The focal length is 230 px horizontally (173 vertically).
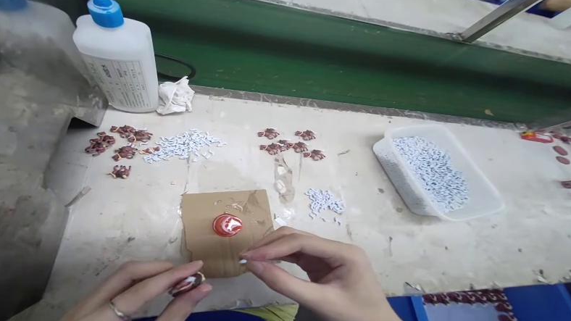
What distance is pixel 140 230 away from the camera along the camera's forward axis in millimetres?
247

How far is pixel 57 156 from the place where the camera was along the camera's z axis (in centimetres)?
23.2

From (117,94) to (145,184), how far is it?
0.536 feet

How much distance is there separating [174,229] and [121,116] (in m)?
0.238

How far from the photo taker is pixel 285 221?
13.46 inches

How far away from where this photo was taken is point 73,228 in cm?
21.3

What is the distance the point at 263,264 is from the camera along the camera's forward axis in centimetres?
16.9

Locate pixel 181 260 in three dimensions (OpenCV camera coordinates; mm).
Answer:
(-128, 165, 252)

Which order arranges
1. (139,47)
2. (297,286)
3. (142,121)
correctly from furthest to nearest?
(142,121) > (139,47) > (297,286)

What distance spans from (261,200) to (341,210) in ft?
0.444

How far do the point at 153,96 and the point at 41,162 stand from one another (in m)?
0.190

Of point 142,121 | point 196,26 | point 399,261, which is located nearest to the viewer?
point 142,121

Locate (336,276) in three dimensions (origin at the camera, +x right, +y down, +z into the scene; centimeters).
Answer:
(3.6, 11.3, 17.8)

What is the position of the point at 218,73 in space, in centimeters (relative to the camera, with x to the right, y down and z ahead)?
(-12.9, -22.2, 42.4)

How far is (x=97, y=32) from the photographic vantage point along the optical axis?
17.6 cm

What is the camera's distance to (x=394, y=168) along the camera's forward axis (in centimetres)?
45.5

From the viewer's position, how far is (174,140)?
0.314m

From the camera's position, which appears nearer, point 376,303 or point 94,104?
point 376,303

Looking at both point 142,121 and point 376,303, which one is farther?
point 142,121

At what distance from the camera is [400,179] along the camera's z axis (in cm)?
44.9

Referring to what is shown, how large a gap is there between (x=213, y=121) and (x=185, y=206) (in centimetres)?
18.9

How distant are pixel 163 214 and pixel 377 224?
0.340m

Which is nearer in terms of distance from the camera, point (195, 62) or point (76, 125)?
point (76, 125)
